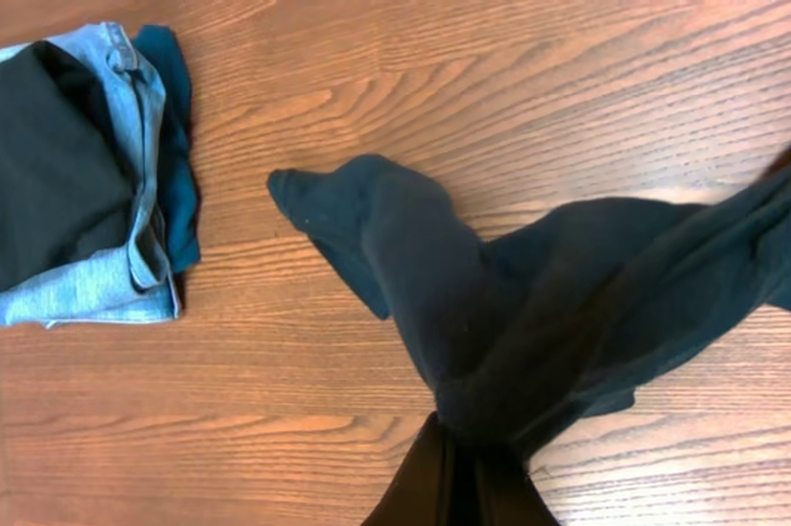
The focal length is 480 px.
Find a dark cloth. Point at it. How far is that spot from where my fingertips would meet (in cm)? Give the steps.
Where the fingertips would meet: at (461, 437), depth ~ 9.5 cm
Dark cloth: at (61, 172), depth ~ 35.4 cm
Forward = object depth - fingertip depth = 35.4 - 9.5 = 25.9 cm
Right of the fingertips ~ -30.1 cm
Down from the fingertips ~ -10.5 cm
Distance = sqrt(forward**2 + right**2 + down**2) = sqrt(25.9**2 + (-30.1)**2 + (-10.5)**2) = 41.1 cm
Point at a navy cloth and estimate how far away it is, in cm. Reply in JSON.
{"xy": [643, 260], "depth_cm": 31.8}
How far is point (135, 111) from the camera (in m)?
0.38
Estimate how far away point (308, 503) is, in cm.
43.4
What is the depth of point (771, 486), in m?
0.33
